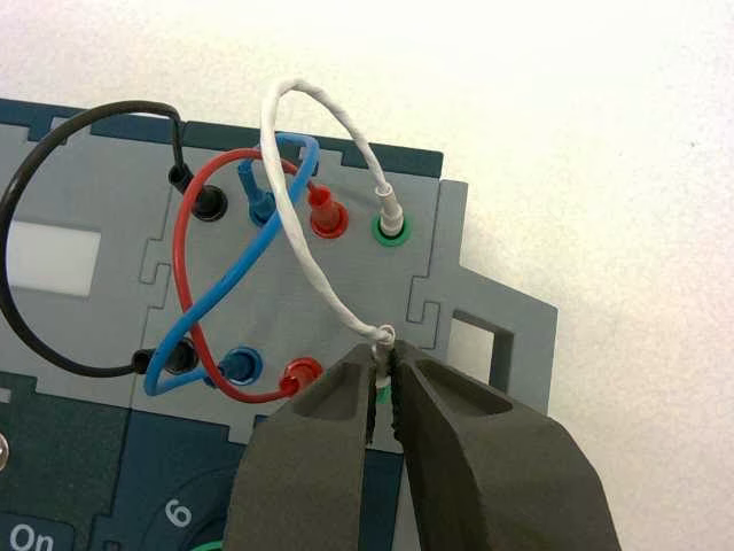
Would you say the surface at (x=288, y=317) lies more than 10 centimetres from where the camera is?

Yep

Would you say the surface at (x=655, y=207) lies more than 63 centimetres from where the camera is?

Nope

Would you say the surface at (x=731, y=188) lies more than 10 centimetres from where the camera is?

Yep

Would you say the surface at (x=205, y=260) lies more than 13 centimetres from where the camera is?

Yep

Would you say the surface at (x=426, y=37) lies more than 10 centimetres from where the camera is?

Yep

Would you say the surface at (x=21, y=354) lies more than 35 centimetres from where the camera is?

Nope

